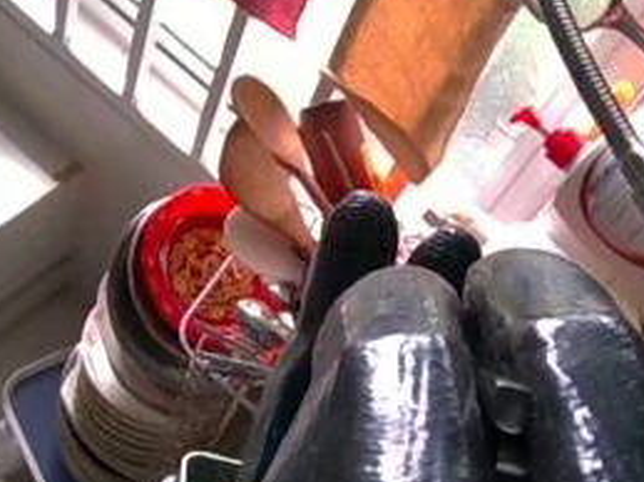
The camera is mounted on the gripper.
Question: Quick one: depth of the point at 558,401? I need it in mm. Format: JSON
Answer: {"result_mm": 65}

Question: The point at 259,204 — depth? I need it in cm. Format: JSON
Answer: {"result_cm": 81.8}

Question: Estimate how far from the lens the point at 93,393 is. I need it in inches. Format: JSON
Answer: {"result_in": 39.7}

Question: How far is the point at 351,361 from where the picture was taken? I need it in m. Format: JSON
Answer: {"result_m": 0.069}

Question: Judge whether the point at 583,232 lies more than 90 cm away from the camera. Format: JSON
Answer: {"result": false}

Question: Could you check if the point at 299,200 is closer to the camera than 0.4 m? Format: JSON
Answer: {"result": false}

